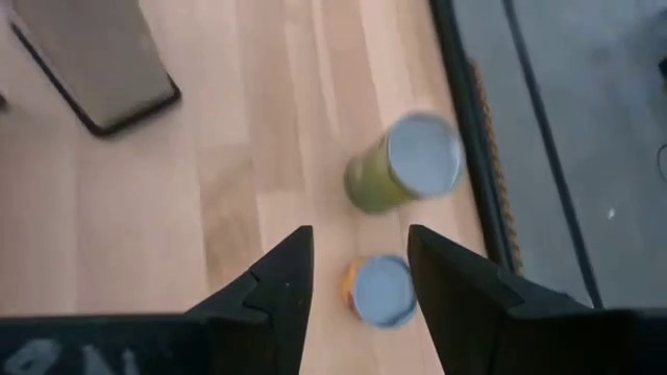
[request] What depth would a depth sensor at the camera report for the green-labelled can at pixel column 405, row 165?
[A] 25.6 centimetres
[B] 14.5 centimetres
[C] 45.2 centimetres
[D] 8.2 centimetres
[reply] A
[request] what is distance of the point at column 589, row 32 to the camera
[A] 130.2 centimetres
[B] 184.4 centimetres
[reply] B
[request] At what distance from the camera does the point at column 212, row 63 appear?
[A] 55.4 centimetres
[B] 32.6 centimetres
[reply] B
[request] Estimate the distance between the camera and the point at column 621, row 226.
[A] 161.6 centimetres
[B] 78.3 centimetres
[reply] A
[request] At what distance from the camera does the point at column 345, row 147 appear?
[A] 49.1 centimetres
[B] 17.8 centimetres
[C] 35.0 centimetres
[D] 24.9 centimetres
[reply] C
